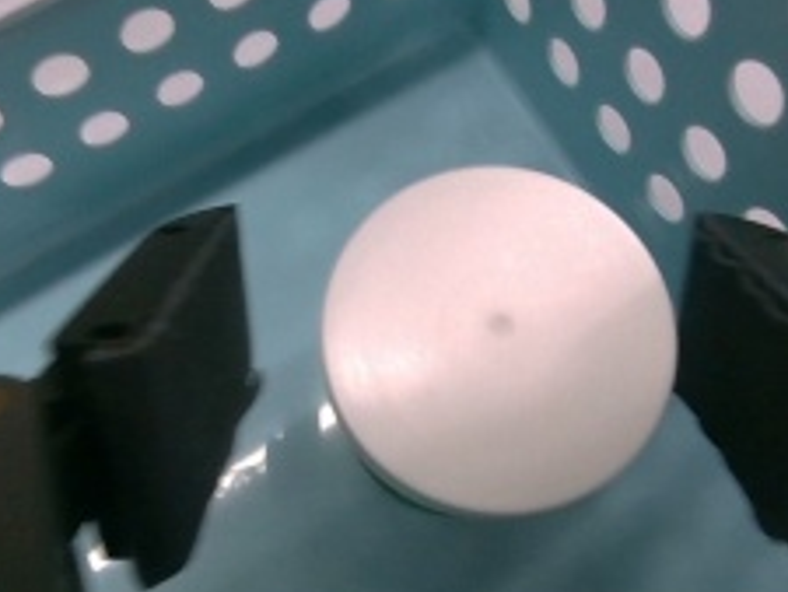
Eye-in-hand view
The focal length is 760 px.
**need width of the white round container**
Maybe 4 centimeters.

**What distance separates the white round container from the camera?**
Roughly 8 centimeters from the viewpoint.

